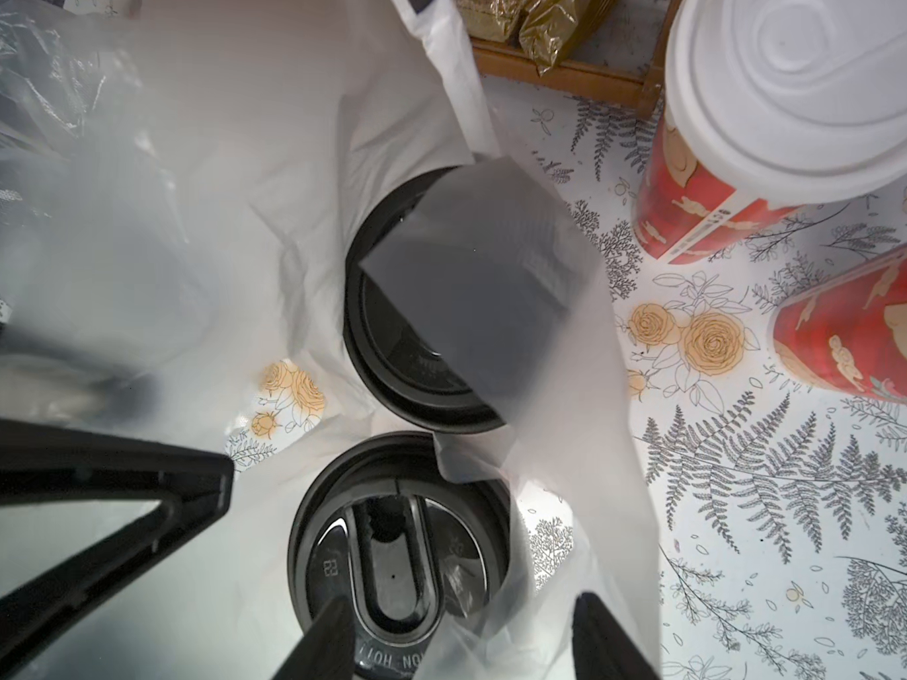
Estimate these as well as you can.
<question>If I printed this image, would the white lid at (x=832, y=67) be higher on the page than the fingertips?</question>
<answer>Yep</answer>
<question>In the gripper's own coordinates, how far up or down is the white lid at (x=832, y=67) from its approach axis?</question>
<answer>10.3 cm up</answer>
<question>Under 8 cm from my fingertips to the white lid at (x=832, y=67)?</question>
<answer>Nope</answer>
